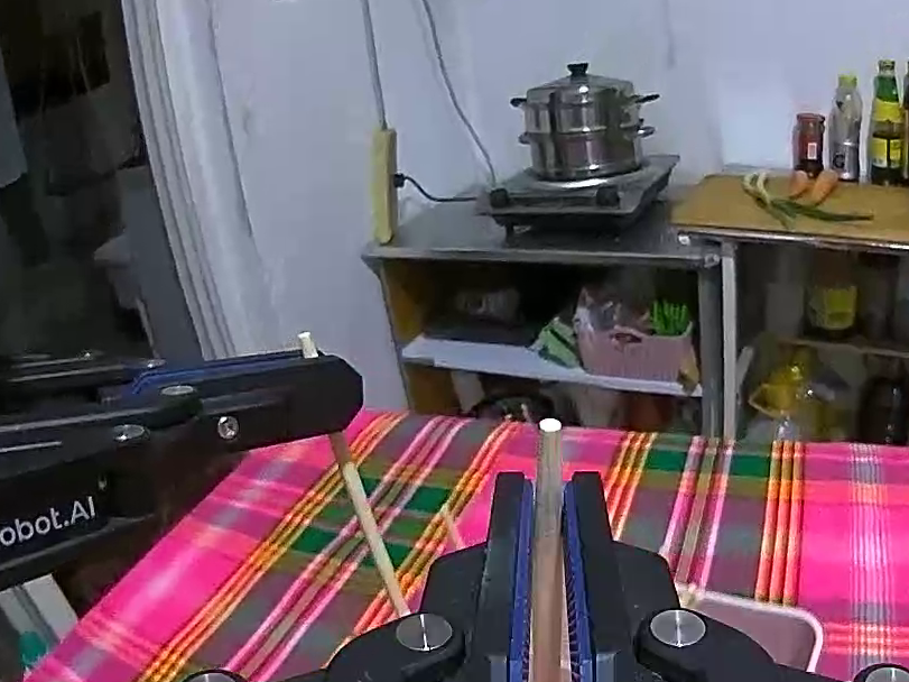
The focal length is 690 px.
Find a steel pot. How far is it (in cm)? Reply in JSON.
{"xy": [585, 127], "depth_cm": 129.9}
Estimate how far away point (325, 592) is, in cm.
49.7
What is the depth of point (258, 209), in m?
1.177
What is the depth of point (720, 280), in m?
1.162
